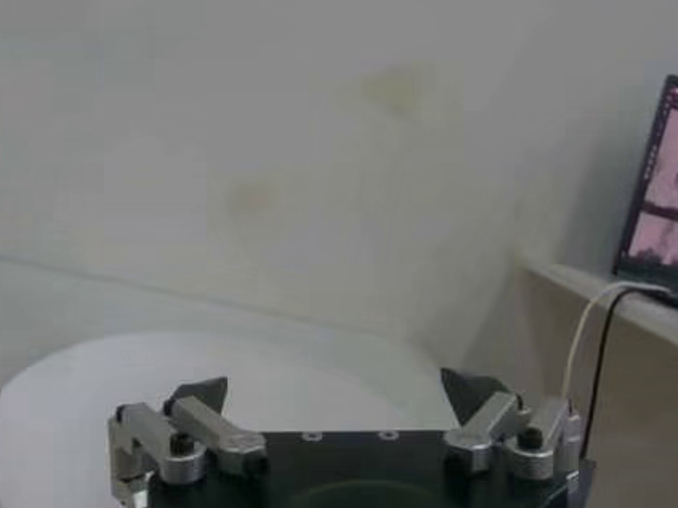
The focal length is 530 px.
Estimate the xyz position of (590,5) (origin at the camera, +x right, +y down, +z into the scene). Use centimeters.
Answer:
(33.0, -32.7, 71.1)

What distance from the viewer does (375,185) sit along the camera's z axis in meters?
0.70

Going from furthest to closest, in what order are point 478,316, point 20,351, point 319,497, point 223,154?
point 478,316 → point 223,154 → point 20,351 → point 319,497

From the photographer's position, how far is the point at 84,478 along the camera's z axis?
0.30 metres

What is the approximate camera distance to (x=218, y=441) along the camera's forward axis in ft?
0.49

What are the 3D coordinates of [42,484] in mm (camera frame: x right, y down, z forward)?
(-164, 128, 281)

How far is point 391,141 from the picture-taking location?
696 mm

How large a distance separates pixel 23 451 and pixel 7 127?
456mm

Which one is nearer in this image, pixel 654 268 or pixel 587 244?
pixel 654 268

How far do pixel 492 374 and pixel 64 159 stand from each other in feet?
2.14

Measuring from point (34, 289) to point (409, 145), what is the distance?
0.49m

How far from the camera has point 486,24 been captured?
0.69 metres

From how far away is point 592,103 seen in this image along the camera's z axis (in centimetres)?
73.8

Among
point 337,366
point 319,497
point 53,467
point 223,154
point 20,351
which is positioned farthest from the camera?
point 223,154

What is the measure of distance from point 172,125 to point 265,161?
121 mm

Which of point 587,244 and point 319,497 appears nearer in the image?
point 319,497

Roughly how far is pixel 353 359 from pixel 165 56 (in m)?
0.42

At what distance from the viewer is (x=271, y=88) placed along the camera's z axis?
654 millimetres

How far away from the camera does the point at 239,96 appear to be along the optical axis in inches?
25.52

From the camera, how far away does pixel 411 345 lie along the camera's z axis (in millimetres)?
737

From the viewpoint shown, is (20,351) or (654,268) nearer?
(20,351)

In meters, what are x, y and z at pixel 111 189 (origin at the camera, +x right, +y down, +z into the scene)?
(-0.282, -0.079, 0.640)

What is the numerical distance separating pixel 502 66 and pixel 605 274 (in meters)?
0.31
